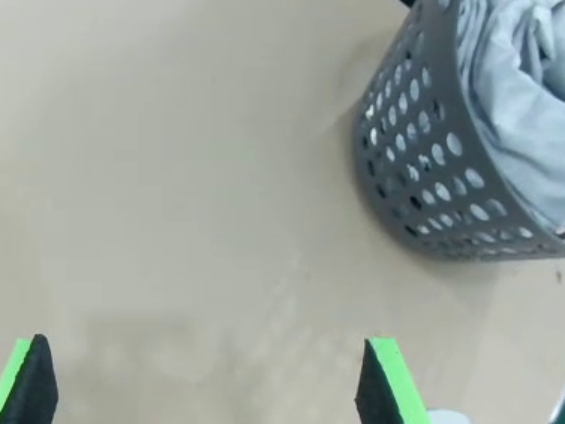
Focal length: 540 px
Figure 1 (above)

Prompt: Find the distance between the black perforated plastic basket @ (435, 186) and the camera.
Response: Relative to the camera, the black perforated plastic basket @ (435, 186) sits at a depth of 35.7 cm.

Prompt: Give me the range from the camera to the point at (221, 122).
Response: The depth of the point at (221, 122) is 45.8 cm.

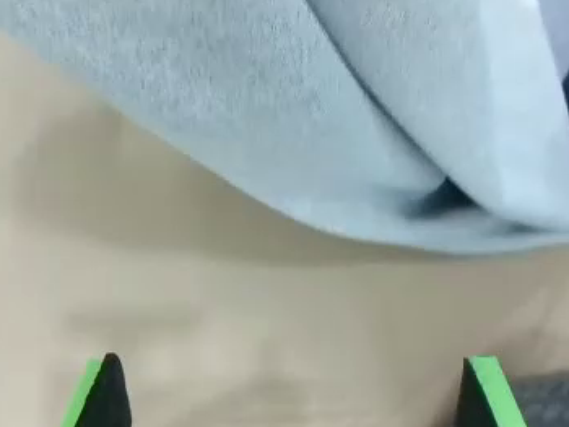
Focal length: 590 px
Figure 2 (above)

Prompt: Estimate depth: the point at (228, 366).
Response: By my estimate, the point at (228, 366) is 37.5 cm from the camera.

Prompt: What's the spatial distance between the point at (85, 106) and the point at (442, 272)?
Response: As the crow flies, the point at (85, 106) to the point at (442, 272) is 28.6 cm.

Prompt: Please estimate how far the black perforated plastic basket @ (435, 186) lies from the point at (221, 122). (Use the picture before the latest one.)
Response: The 3D distance between the black perforated plastic basket @ (435, 186) and the point at (221, 122) comes to 19.4 cm.

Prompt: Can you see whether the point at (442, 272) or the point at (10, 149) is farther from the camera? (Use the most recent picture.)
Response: Between the point at (10, 149) and the point at (442, 272), the one that lies farther from the camera is the point at (442, 272).

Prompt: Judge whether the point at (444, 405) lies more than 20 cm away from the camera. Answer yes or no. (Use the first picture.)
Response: Yes.

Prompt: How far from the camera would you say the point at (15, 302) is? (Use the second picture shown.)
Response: By my estimate, the point at (15, 302) is 34.4 cm from the camera.

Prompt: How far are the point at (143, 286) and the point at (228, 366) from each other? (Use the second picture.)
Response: The point at (143, 286) and the point at (228, 366) are 7.5 cm apart.

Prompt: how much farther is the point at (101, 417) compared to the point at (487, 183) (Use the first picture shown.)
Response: Relative to the point at (487, 183), the point at (101, 417) is further back by 6.9 cm.

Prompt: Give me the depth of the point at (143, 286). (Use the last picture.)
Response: The point at (143, 286) sits 37.0 cm from the camera.

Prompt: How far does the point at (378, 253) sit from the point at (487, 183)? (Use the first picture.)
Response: The segment joining the point at (487, 183) and the point at (378, 253) has a length of 17.4 cm.

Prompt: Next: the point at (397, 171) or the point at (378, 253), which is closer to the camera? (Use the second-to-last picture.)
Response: Between the point at (397, 171) and the point at (378, 253), the one that comes first in depth is the point at (397, 171).

